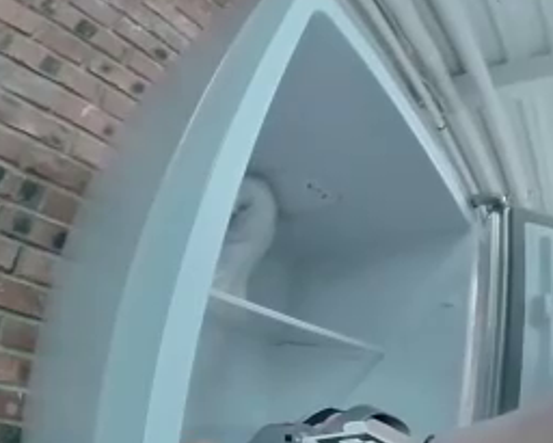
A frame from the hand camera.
What's the range from the camera to the spot at pixel 467,208?
The camera is separated from the spot at pixel 467,208 by 18.9 in.
Tell me how far into the scene the spot at pixel 318,178 sits, measured from the camera.
The camera is separated from the spot at pixel 318,178 by 18.9 in.
how far away is the spot at pixel 335,81 from the camera in this shot
In this image, the depth of the spot at pixel 335,81 is roughly 13.2 in.
